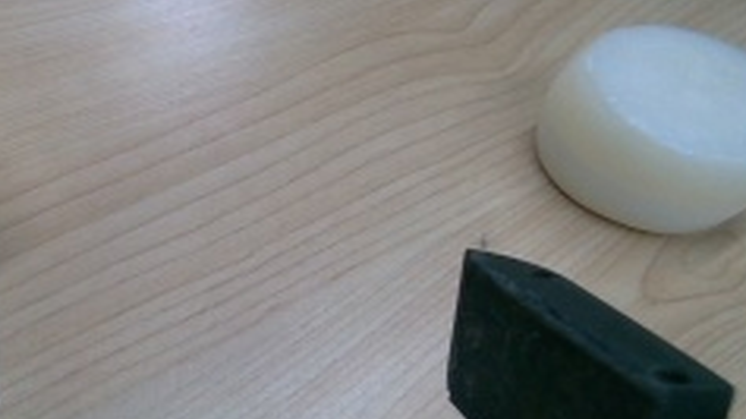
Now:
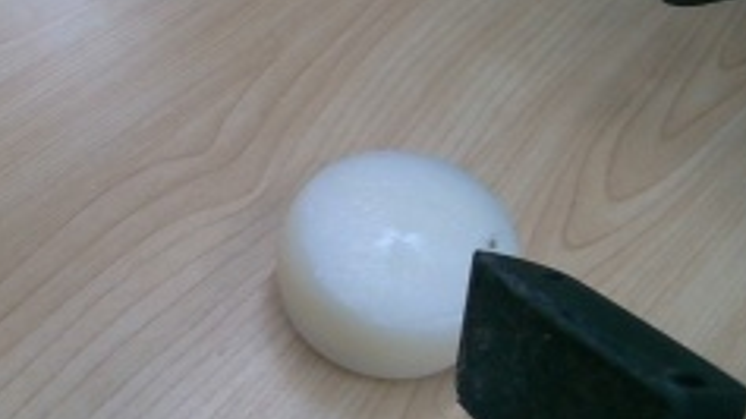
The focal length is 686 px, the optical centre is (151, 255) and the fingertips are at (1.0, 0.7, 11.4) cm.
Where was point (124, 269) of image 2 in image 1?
[381, 103]
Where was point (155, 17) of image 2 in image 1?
out of view
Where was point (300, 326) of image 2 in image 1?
[555, 173]
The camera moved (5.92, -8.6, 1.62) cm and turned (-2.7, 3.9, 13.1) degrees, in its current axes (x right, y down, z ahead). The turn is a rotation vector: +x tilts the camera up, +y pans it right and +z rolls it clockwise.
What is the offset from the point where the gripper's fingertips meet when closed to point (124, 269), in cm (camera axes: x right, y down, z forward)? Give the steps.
Same point in image 1: (381, 103)
Lens distortion: small
With the camera's turn undone = (381, 103) rotated by (2.7, -3.9, -13.1) degrees = (290, 29)
Disparity in y = 29 − 269 = -240 px
Pixels from centre = 29 − 255 = -226 px
Depth = (focal length × move down − pixels from centre × move ahead) / disparity = (686 × (-8.6) − (-226) × 1.62) / (-240) = (-5899.6 − (-366.12)) / (-240) = -5533.48 / (-240) = 23.1 cm
Right of the camera = (x − centre x) × depth / focal length = (124 − 151) × 23.1 / 686 = -0.9 cm
Down from the camera = (y − centre y) × depth / focal length = (269 − 255) × 23.1 / 686 = 0.5 cm
From the fingertips = (right, down, depth) − fingertips = (-0.9, 0.5, 23.1) − (1.0, 0.7, 11.4) = (-1.9, -0.2, 11.7) cm
Is that point where the fingertips would close? no
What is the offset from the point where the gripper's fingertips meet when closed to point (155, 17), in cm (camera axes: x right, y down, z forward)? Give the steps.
Same point in image 1: out of view, so can't triangulate
Depth ≈ 29.7 cm
Right of the camera = (x − centre x) × depth / focal length = (155 − 151) × 29.7 / 686 = 0.2 cm
Down from the camera = (y − centre y) × depth / focal length = (17 − 255) × 29.7 / 686 = -10.3 cm
From the fingertips = (right, down, depth) − fingertips = (0.2, -10.3, 29.7) − (1.0, 0.7, 11.4) = (-0.8, -11.0, 18.3) cm
Is that point where the fingertips would close? no
